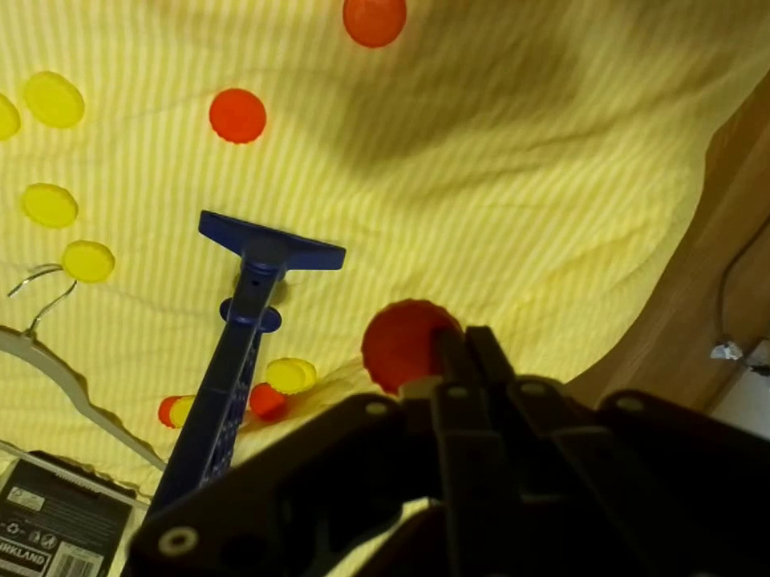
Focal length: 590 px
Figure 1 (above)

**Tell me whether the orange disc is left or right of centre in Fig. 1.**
left

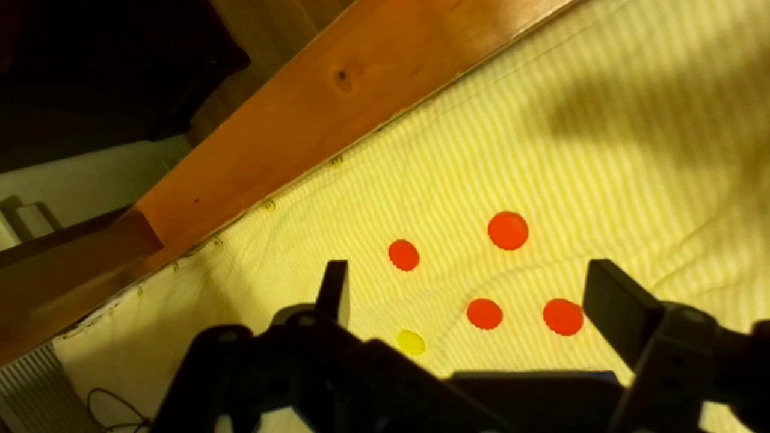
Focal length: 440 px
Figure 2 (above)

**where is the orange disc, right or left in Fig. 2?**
right

